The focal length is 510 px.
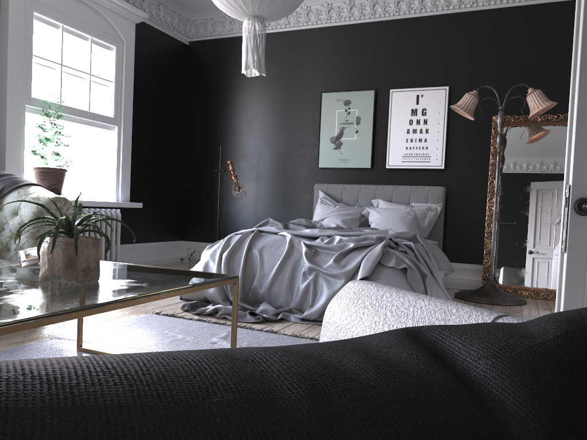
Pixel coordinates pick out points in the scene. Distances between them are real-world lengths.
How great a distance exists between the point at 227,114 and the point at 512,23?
411cm

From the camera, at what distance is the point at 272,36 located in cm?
754

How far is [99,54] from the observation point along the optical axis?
6.34m

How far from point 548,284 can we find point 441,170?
1889 millimetres

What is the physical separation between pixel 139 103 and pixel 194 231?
2.14m

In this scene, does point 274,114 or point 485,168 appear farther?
point 274,114

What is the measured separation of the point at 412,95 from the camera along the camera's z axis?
21.9ft

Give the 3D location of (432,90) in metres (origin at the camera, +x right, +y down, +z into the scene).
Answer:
(1.80, -1.80, 6.57)

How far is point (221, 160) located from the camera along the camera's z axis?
7.93 metres

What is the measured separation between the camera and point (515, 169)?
617cm

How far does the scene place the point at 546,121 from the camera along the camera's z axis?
19.9 ft

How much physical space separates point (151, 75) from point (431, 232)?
14.9 feet

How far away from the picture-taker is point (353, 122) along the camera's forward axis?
7.01 meters

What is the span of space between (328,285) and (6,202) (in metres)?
2.64

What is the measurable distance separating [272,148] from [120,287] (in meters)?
5.69

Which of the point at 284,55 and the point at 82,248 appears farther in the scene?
the point at 284,55

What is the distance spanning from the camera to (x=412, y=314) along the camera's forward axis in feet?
2.40

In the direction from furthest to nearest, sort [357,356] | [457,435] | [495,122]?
[495,122] > [357,356] > [457,435]

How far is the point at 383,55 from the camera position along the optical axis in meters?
6.87

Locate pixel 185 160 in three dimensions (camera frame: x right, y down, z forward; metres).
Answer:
(-1.74, -1.12, 8.20)

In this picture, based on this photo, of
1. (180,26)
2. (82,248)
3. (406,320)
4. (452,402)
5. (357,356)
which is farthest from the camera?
(180,26)

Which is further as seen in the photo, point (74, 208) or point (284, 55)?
point (284, 55)

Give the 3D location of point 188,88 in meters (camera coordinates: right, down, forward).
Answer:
(-1.69, -2.27, 8.16)
